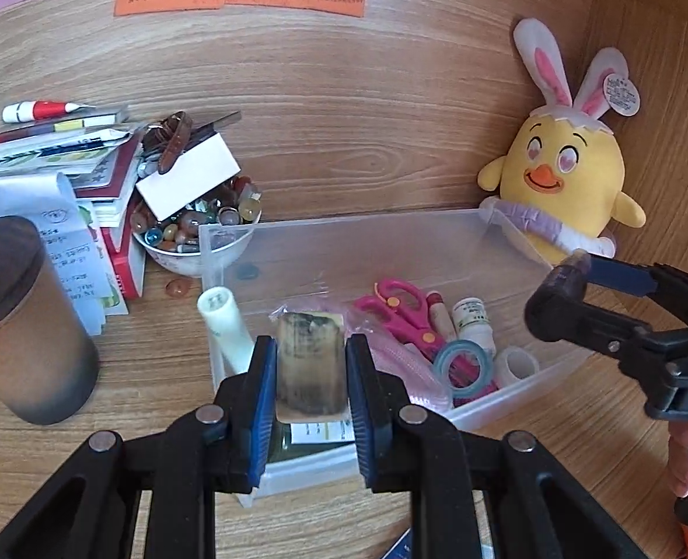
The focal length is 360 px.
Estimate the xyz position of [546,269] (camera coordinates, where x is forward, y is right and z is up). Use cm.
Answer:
(26.1, 16.6, 0.6)

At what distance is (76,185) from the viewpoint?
0.552ft

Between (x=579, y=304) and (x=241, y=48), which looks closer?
(x=579, y=304)

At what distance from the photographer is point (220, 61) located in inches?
9.60

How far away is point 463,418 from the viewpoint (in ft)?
0.532

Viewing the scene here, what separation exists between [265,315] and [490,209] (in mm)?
221

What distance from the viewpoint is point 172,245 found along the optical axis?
24.4 centimetres

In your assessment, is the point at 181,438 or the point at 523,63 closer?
the point at 181,438

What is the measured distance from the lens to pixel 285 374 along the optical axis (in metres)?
0.117

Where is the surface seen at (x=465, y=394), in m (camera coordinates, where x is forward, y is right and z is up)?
(0.216, 0.080, -0.075)

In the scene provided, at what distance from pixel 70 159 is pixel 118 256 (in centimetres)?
8.9

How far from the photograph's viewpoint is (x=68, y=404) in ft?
0.563

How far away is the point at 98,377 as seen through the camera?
206mm

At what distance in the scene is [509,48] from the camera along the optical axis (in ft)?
1.025

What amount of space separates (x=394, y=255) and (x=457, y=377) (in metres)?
0.115

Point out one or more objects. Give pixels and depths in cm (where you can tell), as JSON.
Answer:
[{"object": "brown lidded jar", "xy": [16, 323], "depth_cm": 11.9}, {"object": "worn yellowish block", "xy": [311, 367], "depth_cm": 11.8}, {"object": "teal tape ring", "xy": [463, 361]}]

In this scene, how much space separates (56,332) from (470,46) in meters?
0.431

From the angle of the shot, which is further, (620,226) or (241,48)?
(620,226)
